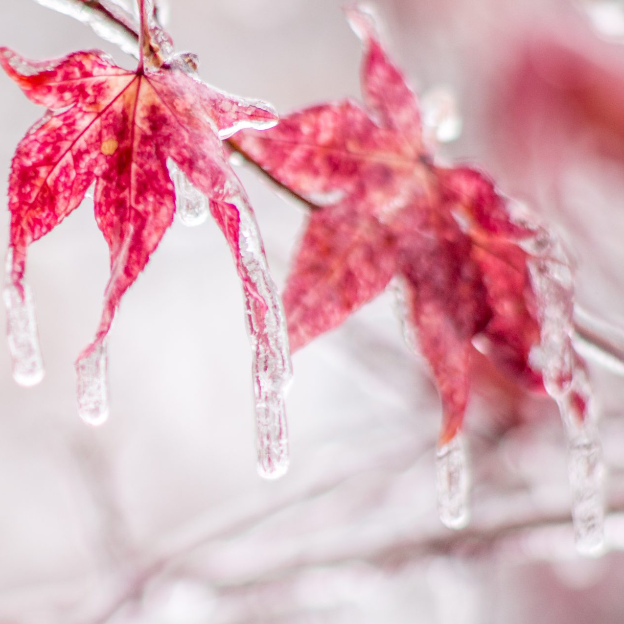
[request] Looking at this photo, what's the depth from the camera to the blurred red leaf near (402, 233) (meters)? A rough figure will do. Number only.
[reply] 0.16
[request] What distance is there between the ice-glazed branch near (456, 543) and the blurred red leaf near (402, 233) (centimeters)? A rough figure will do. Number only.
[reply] 7
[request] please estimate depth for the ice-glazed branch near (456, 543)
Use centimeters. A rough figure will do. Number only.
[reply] 21
